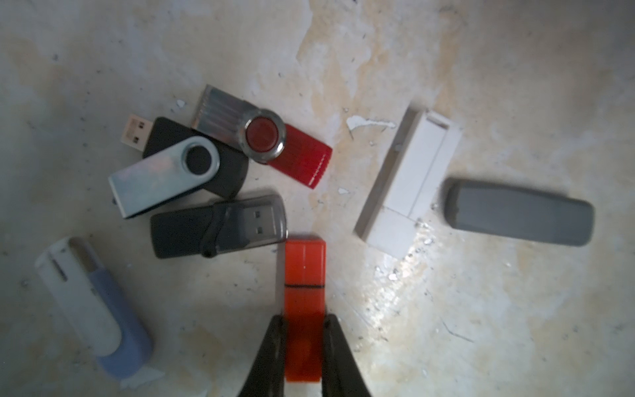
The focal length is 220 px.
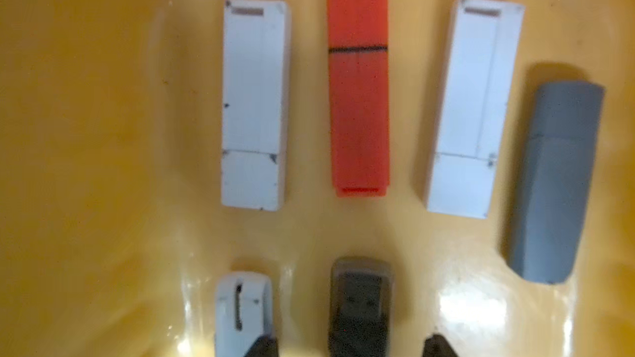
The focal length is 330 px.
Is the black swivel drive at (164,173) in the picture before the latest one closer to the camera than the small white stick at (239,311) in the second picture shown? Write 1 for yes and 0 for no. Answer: 1
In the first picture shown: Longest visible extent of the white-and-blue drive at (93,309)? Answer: 58 millimetres
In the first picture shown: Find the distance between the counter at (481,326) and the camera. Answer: 93 millimetres
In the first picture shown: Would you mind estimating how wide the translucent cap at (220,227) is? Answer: 17 millimetres
